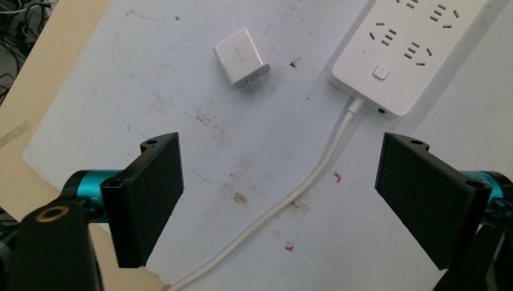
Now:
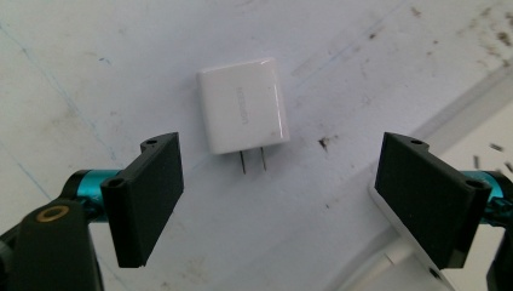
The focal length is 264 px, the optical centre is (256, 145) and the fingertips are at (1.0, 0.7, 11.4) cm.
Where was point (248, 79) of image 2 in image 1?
[238, 42]
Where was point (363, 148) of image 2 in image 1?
[317, 59]
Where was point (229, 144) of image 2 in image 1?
[237, 76]
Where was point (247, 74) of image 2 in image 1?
[236, 39]
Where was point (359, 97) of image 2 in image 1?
[304, 32]
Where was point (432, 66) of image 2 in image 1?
[339, 0]
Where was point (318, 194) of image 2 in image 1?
[300, 94]
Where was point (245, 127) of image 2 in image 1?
[243, 64]
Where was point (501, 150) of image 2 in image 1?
[383, 25]
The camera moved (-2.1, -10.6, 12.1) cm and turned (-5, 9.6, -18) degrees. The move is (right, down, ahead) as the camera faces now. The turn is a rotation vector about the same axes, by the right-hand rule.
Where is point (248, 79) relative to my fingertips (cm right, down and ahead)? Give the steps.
In image 1: (238, 42)
Lens distortion: small
Without the rotation = (238, 42) rotated by (5, -9.6, 18) degrees = (230, 5)
Parallax in y = 5 - 79 = -74 px
Pixels from centre = 5 - 145 = -140 px
Depth = (focal length * move down - pixels from centre * move ahead) / parallax = (264 * (-10.6) - (-140) * 12.1) / (-74) = (-2798.4 - (-1694)) / (-74) = -1104.4 / (-74) = 14.9 cm
Right of the camera = (x - centre x) * depth / focal length = (248 - 256) * 14.9 / 264 = -0.5 cm
Down from the camera = (y - centre y) * depth / focal length = (79 - 145) * 14.9 / 264 = -3.7 cm
Offset = (right, down, depth) - fingertips = (-0.5, -3.7, 14.9) - (1.0, 0.7, 11.4) = (-1.5, -4.4, 3.5) cm
Would the fingertips close on that exact spot? no
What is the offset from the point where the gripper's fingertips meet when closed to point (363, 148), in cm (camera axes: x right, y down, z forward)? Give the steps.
In image 1: (317, 59)
Lens distortion: small
Without the rotation = (317, 59) rotated by (5, -9.6, 18) degrees = (300, 53)
Parallax in y = 53 - 148 = -95 px
Pixels from centre = 53 - 145 = -92 px
Depth = (focal length * move down - pixels from centre * move ahead) / parallax = (264 * (-10.6) - (-92) * 12.1) / (-95) = (-2798.4 - (-1113.2)) / (-95) = -1685.2 / (-95) = 17.7 cm
Right of the camera = (x - centre x) * depth / focal length = (363 - 256) * 17.7 / 264 = 7.2 cm
Down from the camera = (y - centre y) * depth / focal length = (148 - 145) * 17.7 / 264 = 0.2 cm
Offset = (right, down, depth) - fingertips = (7.2, 0.2, 17.7) - (1.0, 0.7, 11.4) = (6.2, -0.5, 6.3) cm
Would the fingertips close on that exact spot? no
